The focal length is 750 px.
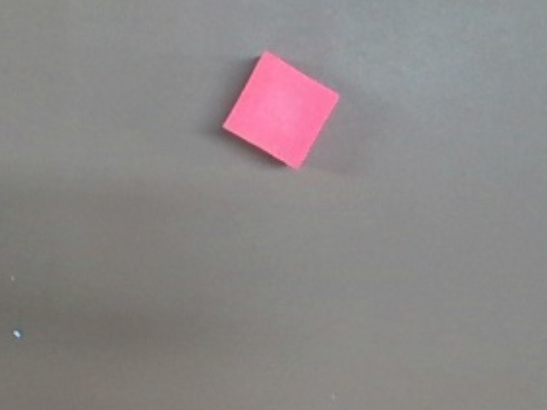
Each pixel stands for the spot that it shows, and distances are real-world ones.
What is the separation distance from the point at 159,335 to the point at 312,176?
17.9 centimetres

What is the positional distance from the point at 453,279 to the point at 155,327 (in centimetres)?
24.5

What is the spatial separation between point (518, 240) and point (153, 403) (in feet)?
1.074

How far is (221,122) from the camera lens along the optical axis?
585 mm

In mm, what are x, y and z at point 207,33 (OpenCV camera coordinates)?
(-50, -127, 576)

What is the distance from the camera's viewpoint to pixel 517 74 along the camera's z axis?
591mm

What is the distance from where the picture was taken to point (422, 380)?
622 mm

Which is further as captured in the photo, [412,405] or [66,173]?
[412,405]

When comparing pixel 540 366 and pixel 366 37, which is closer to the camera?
pixel 366 37

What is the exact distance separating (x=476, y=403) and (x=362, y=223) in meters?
0.185

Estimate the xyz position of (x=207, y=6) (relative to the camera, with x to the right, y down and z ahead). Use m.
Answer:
(-0.050, -0.146, 0.573)

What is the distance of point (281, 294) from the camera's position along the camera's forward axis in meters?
0.606

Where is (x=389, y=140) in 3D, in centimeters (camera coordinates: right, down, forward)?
(8.9, -4.9, 59.3)

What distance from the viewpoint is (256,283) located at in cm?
60.4

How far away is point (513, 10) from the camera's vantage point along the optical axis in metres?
0.584

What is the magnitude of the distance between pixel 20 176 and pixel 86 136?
62 millimetres

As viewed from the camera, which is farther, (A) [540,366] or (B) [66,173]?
(A) [540,366]

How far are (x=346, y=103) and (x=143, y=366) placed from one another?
0.268 meters

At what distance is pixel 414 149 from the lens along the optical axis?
1.952ft

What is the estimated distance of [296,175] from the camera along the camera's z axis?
594 mm

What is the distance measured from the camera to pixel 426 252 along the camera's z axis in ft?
1.990
